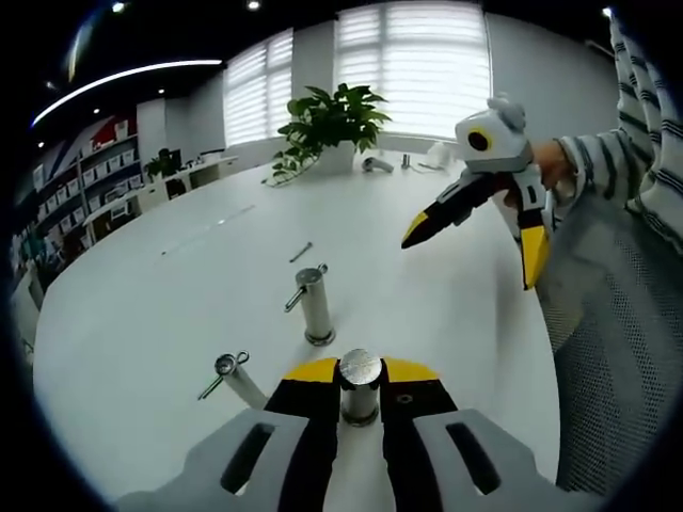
<question>Please tell me the depth of the thinner pin seen at 238,377 as seen from the camera. Answer in centimetres.</question>
<answer>About 9.2 centimetres</answer>
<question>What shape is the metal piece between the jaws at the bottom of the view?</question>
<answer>A cylinder with a round, flat top</answer>
<question>depth from camera for the surface at 352,290
Answer in centimetres.</question>
<answer>About 23.8 centimetres</answer>
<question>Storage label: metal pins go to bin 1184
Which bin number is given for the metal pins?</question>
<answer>Bin 1184</answer>
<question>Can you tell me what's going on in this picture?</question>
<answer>A gripper is closed around a metal pin on a white table, with other metal pins nearby and a person holding a second gripper on the right.</answer>
<question>Ranking the upright metal pin seen at 361,383 and the potted plant seen at 326,124 by distance from the camera, which comes out farther?</question>
<answer>The potted plant</answer>
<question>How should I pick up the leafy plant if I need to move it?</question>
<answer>Lift it by its pot with a steady grip, keeping clear of the trailing leaves.</answer>
